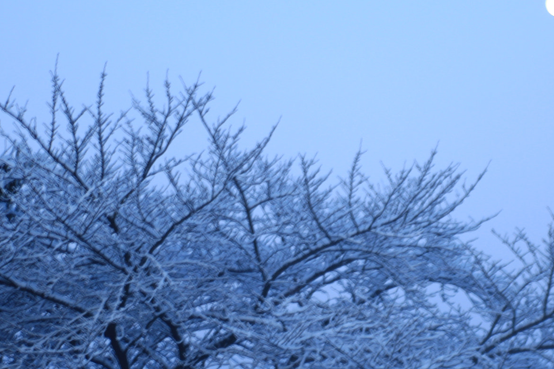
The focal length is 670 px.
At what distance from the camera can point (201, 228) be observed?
22.9ft

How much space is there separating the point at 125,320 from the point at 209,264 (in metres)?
1.60

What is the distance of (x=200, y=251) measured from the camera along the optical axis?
7.71m

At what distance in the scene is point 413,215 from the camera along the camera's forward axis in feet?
21.5

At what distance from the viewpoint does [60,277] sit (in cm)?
592

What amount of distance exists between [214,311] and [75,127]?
2011mm

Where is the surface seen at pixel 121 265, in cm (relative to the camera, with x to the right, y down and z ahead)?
(-134, 69, 600)

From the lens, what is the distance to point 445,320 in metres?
7.05

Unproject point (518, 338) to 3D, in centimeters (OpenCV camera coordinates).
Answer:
(273, 175, 753)

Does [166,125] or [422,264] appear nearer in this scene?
[166,125]

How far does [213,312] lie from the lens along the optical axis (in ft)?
19.6

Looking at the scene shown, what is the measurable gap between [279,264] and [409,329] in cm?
250

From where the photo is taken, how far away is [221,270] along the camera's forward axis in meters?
6.86

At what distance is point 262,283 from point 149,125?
2.34 metres

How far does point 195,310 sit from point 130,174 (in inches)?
51.6

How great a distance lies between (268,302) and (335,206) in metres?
3.05

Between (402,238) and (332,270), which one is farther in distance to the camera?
(332,270)

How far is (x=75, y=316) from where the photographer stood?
19.2ft

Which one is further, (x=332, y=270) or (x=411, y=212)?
(x=332, y=270)

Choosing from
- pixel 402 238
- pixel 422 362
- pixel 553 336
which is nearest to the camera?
pixel 422 362

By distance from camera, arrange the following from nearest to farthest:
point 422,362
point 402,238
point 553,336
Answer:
point 422,362 → point 402,238 → point 553,336

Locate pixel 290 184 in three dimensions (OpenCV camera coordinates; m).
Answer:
(0.18, 0.00, 8.53)

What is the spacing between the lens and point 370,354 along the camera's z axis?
5205 millimetres
